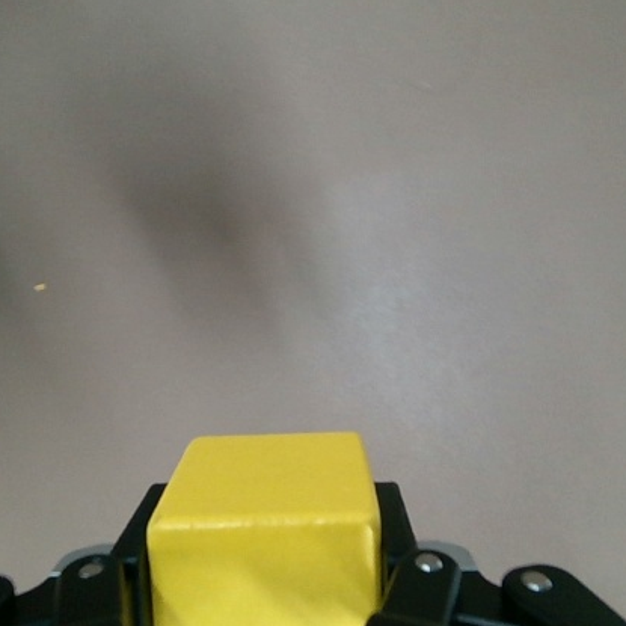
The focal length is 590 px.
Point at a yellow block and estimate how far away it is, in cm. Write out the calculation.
Location: (264, 528)
Endpoints: (148, 545), (379, 545)
Size in the image = 379 − 148 = 231 px
Real size ≈ 4.7 cm
Distance from the camera = focal length × real size / size in the image = 590 × 4.7 / 231 = 12.0 cm
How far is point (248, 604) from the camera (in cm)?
11.9
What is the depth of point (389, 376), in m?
0.41
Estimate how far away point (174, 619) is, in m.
0.12
